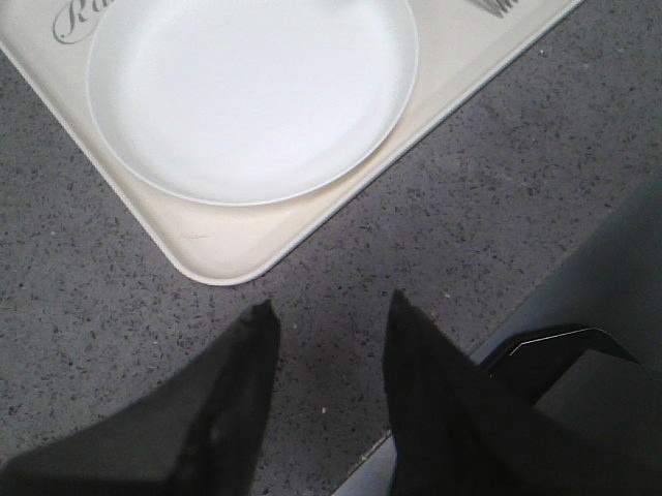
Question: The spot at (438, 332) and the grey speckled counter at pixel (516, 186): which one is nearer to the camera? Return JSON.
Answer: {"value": "spot at (438, 332)"}

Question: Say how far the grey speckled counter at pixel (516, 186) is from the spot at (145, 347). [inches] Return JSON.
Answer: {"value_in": 8.1}

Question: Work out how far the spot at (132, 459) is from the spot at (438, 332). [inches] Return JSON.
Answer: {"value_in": 2.5}

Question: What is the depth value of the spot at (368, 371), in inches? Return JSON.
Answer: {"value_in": 9.4}

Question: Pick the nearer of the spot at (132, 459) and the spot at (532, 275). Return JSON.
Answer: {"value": "spot at (132, 459)"}

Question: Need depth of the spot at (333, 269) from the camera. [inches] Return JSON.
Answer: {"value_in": 10.2}

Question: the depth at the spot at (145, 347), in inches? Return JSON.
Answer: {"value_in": 9.9}

